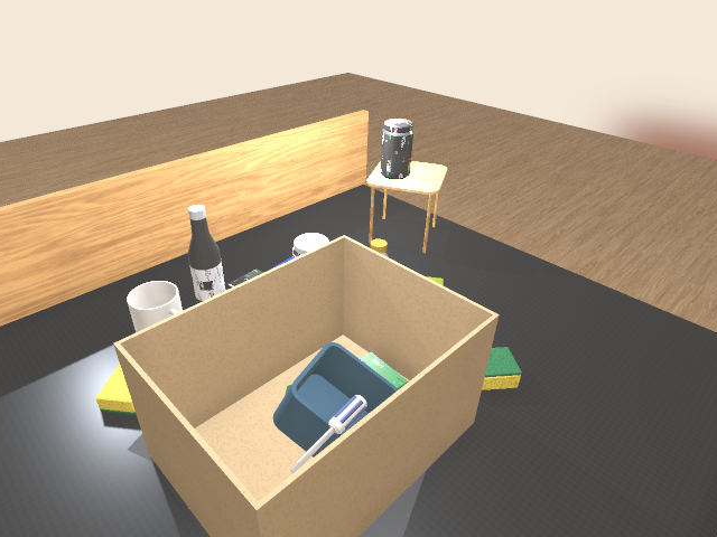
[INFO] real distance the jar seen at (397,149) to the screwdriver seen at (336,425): 73.3 cm
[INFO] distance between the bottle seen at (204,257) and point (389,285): 36.1 cm
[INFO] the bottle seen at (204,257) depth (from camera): 92.2 cm
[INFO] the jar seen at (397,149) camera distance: 113.3 cm
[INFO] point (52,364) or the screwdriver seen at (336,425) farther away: point (52,364)
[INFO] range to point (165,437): 59.7 cm
